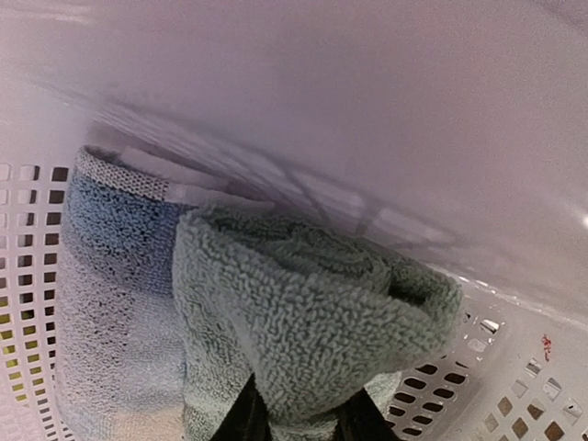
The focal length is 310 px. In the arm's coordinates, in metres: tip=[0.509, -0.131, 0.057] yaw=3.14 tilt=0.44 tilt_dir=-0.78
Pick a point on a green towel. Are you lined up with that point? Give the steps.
Green towel: at (287, 300)
Where the gripper would land: (303, 385)
Error right in the image ≈ 0.005 m, ignoring height (the point only appears left of the landing spot because of the viewpoint)
Error up in the image ≈ 0.041 m
Image right, in the arm's axes = (cos(yaw), sin(yaw)) = (cos(3.14), sin(3.14)) = (-1.000, 0.002)
Image up, in the arm's axes = (-sin(yaw), cos(yaw)) = (-0.002, -1.000)
Move = error right × image right + error up × image up = 0.005 × (-1.000, 0.002) + 0.041 × (-0.002, -1.000) = (-0.005, -0.041) m
New position = tip + move = (0.509, -0.131) + (-0.005, -0.041) = (0.504, -0.172) m
Distance to move = √((-0.005)² + (-0.041)²) = 0.041 m
Lined up (within 0.02 m)? 0.041 ≥ 0.02, so no
